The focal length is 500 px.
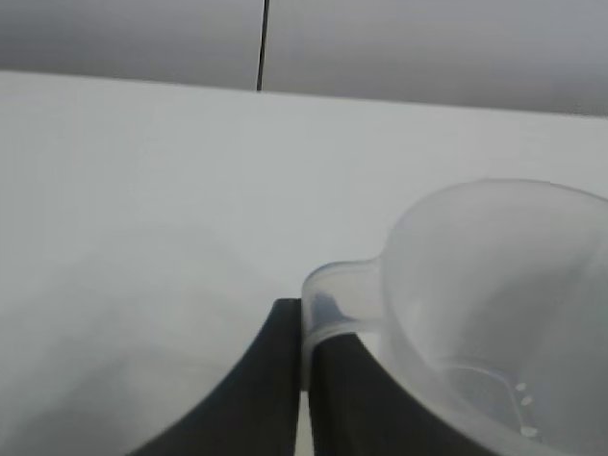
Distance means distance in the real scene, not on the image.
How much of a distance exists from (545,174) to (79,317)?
0.30 m

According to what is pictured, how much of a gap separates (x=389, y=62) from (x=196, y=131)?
220 millimetres

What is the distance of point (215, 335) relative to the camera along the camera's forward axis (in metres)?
0.22

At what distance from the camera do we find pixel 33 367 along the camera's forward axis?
20.1cm

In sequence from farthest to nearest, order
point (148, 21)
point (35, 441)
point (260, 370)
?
point (148, 21), point (35, 441), point (260, 370)

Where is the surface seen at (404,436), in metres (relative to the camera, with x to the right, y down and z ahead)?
(0.013, 0.027, 0.065)

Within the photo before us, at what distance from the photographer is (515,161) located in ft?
1.14

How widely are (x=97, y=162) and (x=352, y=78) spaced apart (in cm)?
26.2

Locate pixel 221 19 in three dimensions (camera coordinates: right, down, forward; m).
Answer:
(-0.070, -0.176, 0.419)

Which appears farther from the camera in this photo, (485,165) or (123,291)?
(485,165)

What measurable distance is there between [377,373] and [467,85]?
1.474ft

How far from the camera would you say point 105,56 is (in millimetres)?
436

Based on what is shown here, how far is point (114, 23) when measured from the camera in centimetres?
41.8

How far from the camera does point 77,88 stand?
13.24 inches

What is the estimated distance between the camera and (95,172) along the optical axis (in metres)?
0.28

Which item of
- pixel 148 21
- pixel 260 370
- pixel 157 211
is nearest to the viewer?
pixel 260 370

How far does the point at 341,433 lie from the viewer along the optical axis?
66mm

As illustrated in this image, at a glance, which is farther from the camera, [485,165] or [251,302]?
[485,165]

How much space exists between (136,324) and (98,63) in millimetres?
309

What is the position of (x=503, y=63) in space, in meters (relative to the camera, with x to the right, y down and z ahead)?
(0.188, -0.155, 0.464)

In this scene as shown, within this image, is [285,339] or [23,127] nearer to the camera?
[285,339]

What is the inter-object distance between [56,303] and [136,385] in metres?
0.06

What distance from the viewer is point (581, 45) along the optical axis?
1.495 feet
